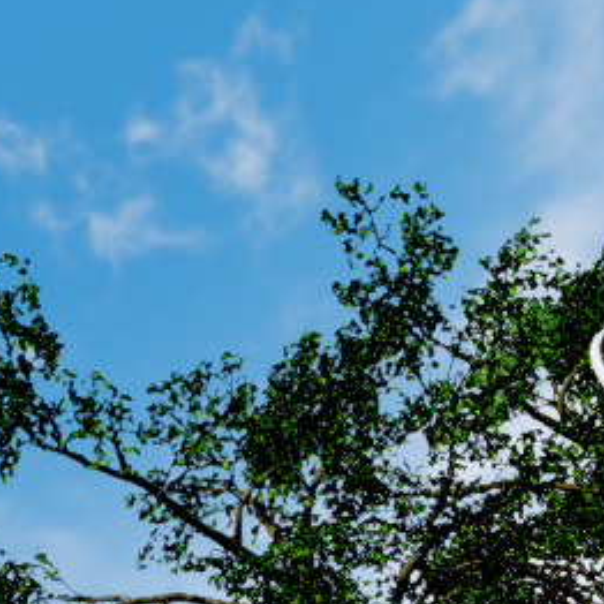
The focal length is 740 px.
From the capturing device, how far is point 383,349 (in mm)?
16464

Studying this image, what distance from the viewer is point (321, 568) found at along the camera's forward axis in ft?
65.9

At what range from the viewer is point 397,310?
16589 millimetres

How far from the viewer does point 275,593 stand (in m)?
14.4

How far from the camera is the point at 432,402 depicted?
42.9 feet

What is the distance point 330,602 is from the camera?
47.4 ft
